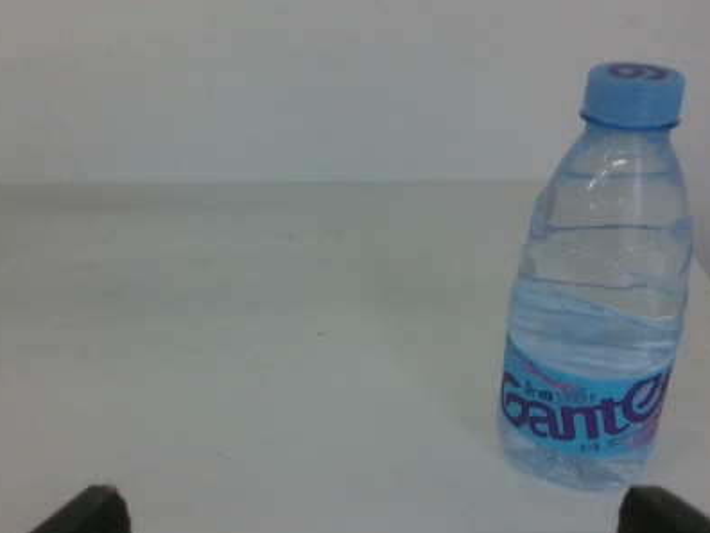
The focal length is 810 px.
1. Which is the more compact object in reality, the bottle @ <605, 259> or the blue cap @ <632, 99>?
blue cap
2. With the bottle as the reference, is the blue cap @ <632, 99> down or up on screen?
up
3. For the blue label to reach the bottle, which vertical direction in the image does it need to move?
up
